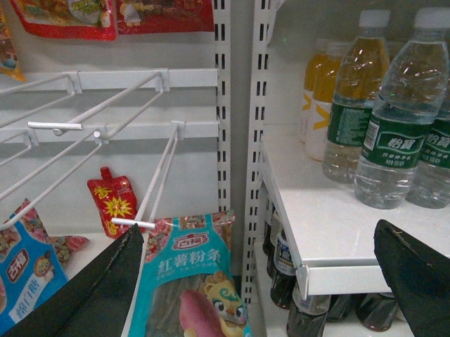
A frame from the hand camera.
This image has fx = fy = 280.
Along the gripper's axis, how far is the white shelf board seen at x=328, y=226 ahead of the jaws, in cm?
18 centimetres.
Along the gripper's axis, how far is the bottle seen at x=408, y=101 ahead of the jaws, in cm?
22 centimetres.
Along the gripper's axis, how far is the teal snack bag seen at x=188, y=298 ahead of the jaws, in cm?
22 centimetres.
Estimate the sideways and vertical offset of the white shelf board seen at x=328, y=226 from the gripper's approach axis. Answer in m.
Right by 0.10 metres, down by 0.15 metres.
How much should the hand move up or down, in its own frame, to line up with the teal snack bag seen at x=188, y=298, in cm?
Down by 34 centimetres.
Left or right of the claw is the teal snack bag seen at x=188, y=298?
Left.
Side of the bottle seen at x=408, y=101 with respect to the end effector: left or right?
Right.
